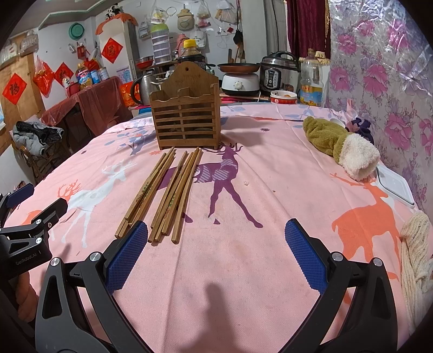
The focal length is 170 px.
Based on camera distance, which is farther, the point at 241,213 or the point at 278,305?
the point at 241,213

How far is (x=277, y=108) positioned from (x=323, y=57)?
1.128 feet

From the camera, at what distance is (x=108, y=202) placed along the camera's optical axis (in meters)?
0.234

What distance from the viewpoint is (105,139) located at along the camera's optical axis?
528 millimetres

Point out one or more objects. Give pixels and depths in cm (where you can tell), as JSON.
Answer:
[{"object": "white lid", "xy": [395, 187]}, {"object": "bowl", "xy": [283, 96], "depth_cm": 59.4}, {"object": "holder", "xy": [187, 119], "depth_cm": 33.4}]

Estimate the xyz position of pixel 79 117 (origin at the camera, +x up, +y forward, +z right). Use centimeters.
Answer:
(60.5, 126.0, -148.6)

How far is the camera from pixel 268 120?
484 millimetres

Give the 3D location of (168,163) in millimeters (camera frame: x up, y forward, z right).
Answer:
(21, 314, -95)

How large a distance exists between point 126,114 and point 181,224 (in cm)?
237.8

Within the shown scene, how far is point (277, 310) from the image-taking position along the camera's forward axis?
0.333ft

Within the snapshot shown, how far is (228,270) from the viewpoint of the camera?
0.143m

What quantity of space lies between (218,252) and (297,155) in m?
0.241

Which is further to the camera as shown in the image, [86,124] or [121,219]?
[86,124]

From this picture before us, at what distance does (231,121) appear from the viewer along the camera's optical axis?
19.04 inches

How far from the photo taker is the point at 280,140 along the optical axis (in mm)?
361

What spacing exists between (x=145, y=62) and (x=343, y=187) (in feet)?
7.738

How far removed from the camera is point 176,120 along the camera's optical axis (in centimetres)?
33.7

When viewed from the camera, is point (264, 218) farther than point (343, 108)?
No
